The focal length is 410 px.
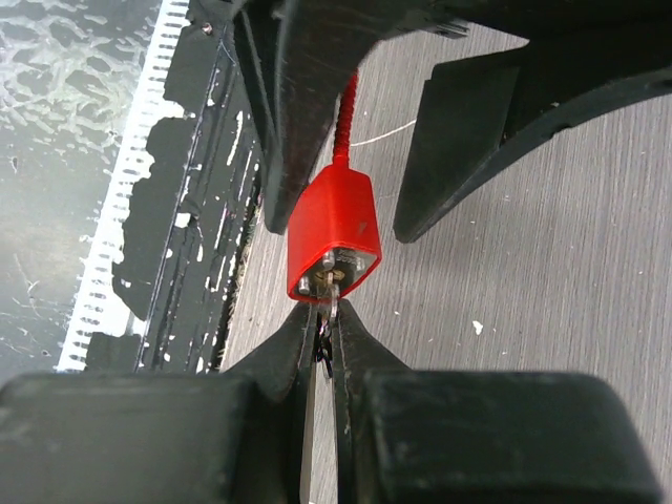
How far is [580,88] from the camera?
0.342 feet

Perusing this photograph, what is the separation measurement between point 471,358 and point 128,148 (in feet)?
1.110

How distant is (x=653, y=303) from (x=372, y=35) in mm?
338

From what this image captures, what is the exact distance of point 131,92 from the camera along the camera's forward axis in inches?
14.52

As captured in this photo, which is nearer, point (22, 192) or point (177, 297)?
point (177, 297)

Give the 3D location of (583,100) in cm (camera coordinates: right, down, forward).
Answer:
(6.6, -4.1, 10.7)

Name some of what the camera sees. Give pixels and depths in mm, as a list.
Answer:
- key [330,305]: 125 mm

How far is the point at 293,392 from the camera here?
0.232 feet

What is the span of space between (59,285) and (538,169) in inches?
16.21

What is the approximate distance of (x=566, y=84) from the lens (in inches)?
4.24

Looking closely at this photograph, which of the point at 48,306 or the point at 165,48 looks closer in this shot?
the point at 48,306

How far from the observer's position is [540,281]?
1.047 feet

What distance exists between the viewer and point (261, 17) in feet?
0.407

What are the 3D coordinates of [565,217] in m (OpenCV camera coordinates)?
(0.186, -0.031, 0.324)

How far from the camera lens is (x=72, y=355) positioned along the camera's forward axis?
340mm

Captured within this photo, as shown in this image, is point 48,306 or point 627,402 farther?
point 48,306

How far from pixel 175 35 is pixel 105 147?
0.121 metres

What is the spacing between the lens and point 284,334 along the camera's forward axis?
106 mm
